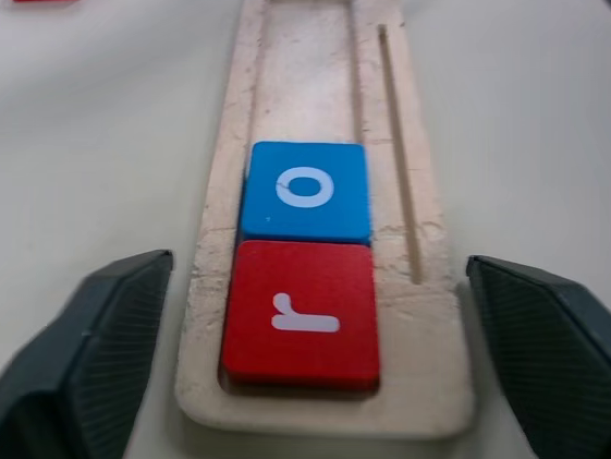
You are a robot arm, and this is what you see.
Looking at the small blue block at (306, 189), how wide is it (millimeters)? The small blue block at (306, 189) is roughly 29 millimeters across.
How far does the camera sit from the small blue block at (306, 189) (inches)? The small blue block at (306, 189) lies at roughly 4.1 inches from the camera.
